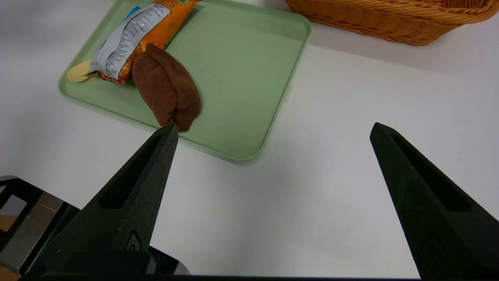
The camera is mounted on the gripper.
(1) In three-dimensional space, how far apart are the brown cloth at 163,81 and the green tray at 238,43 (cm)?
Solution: 15
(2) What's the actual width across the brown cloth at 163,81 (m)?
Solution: 0.07
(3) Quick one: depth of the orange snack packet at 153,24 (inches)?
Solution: 16
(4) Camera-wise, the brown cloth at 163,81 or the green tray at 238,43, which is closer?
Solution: brown cloth
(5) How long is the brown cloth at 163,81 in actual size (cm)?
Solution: 12
